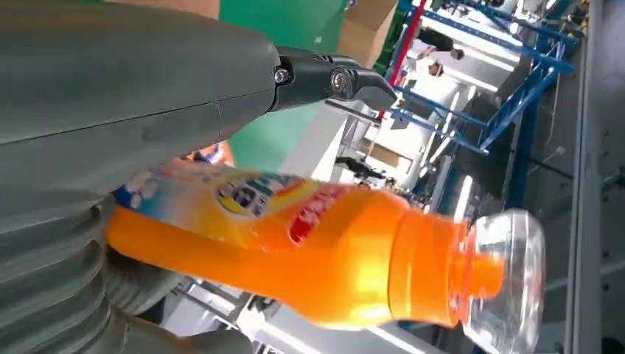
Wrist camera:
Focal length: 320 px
Are the camera and the point at (364,57) separated by more than 40 cm? Yes or no?

Yes.

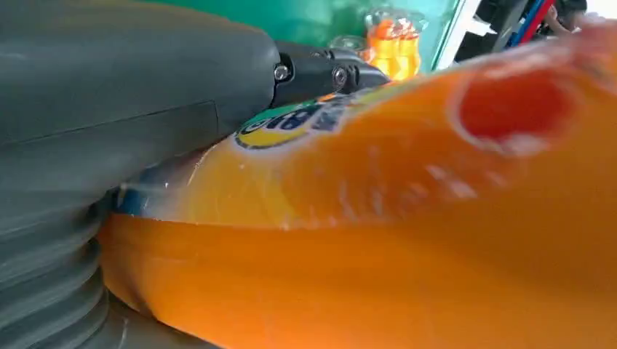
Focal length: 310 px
Are the camera and the point at (246,15) separated by more than 21 cm? Yes or no?

Yes.

